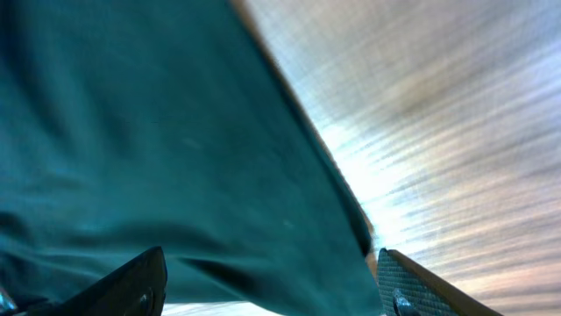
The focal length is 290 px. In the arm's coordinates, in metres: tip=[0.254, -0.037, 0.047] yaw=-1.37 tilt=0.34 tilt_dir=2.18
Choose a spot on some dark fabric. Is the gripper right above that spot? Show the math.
Dark fabric: pixel (162, 154)
Going straight down, the gripper lands at: (313, 168)
Error right in the picture ≈ -0.093 m
Error up in the picture ≈ -0.011 m, ignoring height (the point only appears above the landing spot because of the viewpoint)
Picture right, in the arm's axes = (cos(yaw), sin(yaw)) = (cos(-1.37), sin(-1.37)) = (0.199, -0.980)
Picture up, in the arm's axes = (-sin(yaw), cos(yaw)) = (0.980, 0.199)
Move = error right × picture right + error up × picture up = -0.093 × (0.199, -0.980) + (-0.011) × (0.980, 0.199) = (-0.029, 0.089) m
Goal = tip + move = (0.254, -0.037) + (-0.029, 0.089) = (0.225, 0.052) m
Length of the move = √((-0.029)² + 0.089²) = 0.094 m
Lined up (within 0.02 m)? 0.094 ≥ 0.02, so no
